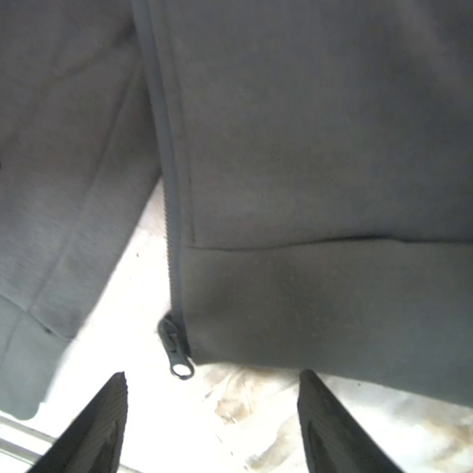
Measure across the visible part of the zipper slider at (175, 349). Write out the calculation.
Real size ≈ 3.2 cm
Endpoints: (165, 315), (185, 379)
Apparent size = √((185 - 165)² + (379 - 315)²) = 67 px
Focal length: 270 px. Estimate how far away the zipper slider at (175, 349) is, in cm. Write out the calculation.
Depth = focal length × real size / apparent size = 270 × 3.2 / 67 = 12.9 cm
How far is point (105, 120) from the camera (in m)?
0.107
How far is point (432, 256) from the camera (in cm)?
9.0
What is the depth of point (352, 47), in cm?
8.1
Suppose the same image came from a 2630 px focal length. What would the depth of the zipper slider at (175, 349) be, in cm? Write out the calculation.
Depth = focal length × real size / apparent size = 2630 × 3.2 / 67 = 125.6 cm
